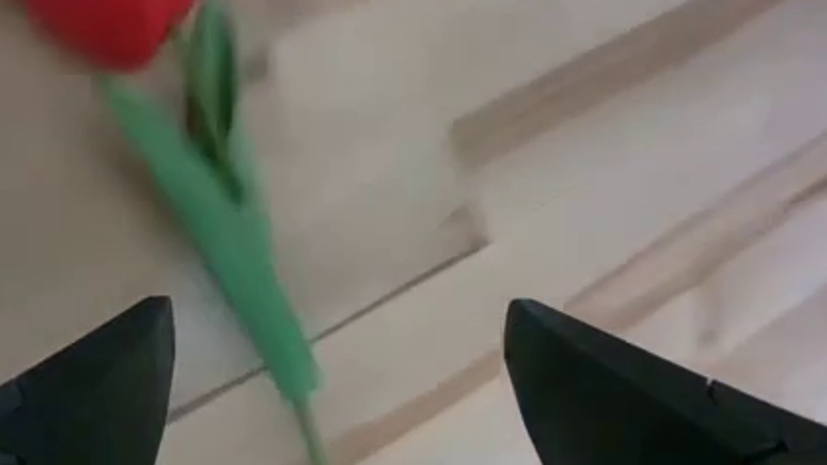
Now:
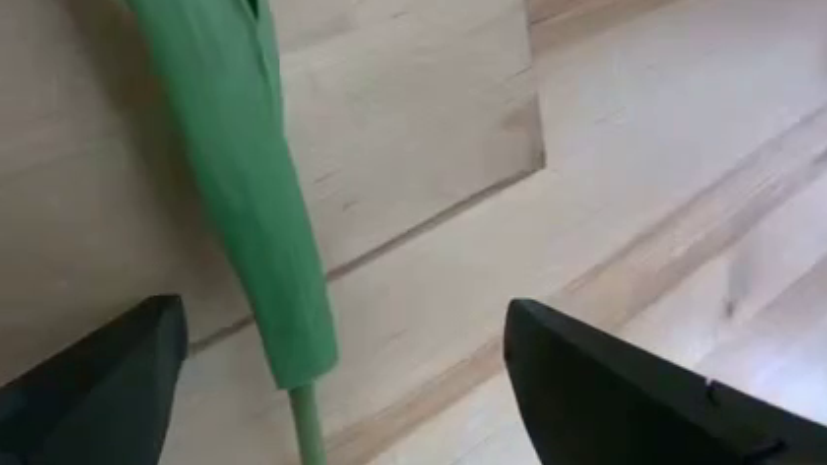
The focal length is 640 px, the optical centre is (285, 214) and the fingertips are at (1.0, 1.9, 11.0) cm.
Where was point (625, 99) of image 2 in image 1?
[559, 185]
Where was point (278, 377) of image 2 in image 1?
[283, 390]
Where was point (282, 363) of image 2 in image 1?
[285, 379]
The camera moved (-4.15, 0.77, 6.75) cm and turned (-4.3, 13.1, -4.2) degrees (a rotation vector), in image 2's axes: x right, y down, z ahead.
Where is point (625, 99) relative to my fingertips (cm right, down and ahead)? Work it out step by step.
In image 1: (559, 185)
Lens distortion: small
Corrected for the turn = (559, 185) rotated by (4.3, -13.1, 4.2) degrees = (403, 154)
Disparity in x = 403 - 625 = -222 px
Pixels from centre = 403 - 285 = 118 px
Depth = (focal length * move right - pixels from centre * move ahead) / disparity = (640 * (-4.15) - 118 * 6.75) / (-222) = (-2656 - 796.5) / (-222) = -3452.5 / (-222) = 15.6 cm
Right of the camera = (x - centre x) * depth / focal length = (625 - 285) * 15.6 / 640 = 8.3 cm
Down from the camera = (y - centre y) * depth / focal length = (99 - 214) * 15.6 / 640 = -2.8 cm
From the fingertips = (right, down, depth) - fingertips = (8.3, -2.8, 15.6) - (1.0, 1.9, 11.0) = (7.3, -4.7, 4.6) cm
Between the fingers? no
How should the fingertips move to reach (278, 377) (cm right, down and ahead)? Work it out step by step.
In image 1: (283, 390)
Lens distortion: small
Corrected for the turn = (283, 390) rotated by (4.3, -13.1, 4.2) degrees = (124, 337)
Disparity in x = 124 - 278 = -154 px
Pixels from centre = 124 - 285 = -161 px
Depth = (focal length * move right - pixels from centre * move ahead) / disparity = (640 * (-4.15) - (-161) * 6.75) / (-154) = (-2656 - (-1086.75)) / (-154) = -1569.25 / (-154) = 10.2 cm
Right of the camera = (x - centre x) * depth / focal length = (278 - 285) * 10.2 / 640 = -0.1 cm
Down from the camera = (y - centre y) * depth / focal length = (377 - 214) * 10.2 / 640 = 2.6 cm
From the fingertips = (right, down, depth) - fingertips = (-0.1, 2.6, 10.2) - (1.0, 1.9, 11.0) = (-1.1, 0.7, -0.8) cm
Between the fingers? yes
